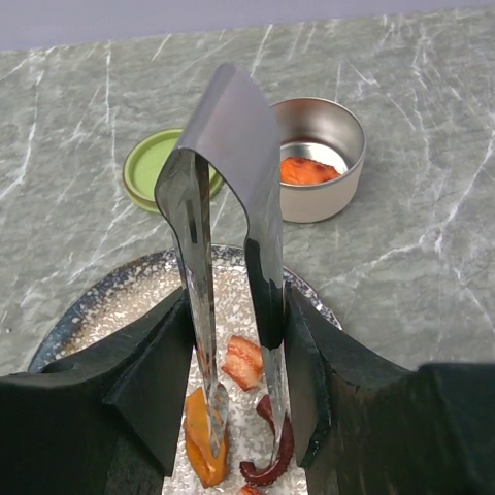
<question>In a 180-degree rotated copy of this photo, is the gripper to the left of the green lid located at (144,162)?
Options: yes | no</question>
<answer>yes</answer>
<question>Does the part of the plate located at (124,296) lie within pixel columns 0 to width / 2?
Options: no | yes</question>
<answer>yes</answer>
